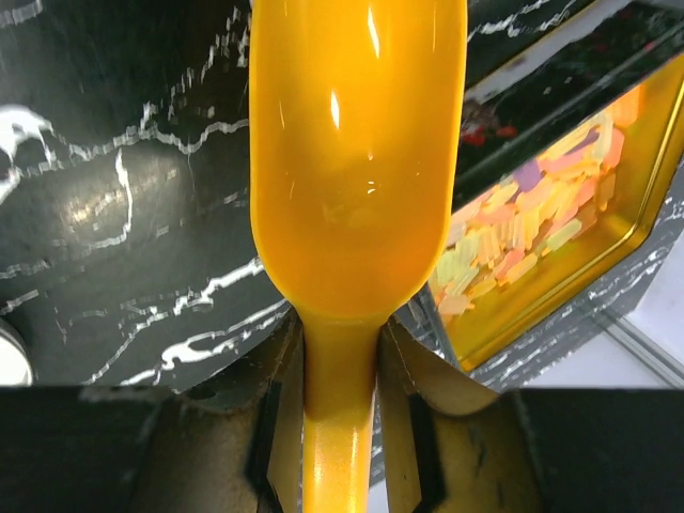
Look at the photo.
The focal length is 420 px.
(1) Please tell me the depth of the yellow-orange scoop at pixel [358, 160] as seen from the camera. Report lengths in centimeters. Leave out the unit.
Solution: 11.2
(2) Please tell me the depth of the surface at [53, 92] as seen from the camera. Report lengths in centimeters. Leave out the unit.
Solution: 12.5
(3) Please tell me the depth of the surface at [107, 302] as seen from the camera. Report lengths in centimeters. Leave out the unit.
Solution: 18.1
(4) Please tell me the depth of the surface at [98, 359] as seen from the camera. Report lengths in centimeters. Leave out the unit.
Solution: 19.9
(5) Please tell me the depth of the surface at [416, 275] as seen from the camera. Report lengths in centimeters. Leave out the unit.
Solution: 11.6
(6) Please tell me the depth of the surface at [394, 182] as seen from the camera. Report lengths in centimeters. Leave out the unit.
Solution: 11.4
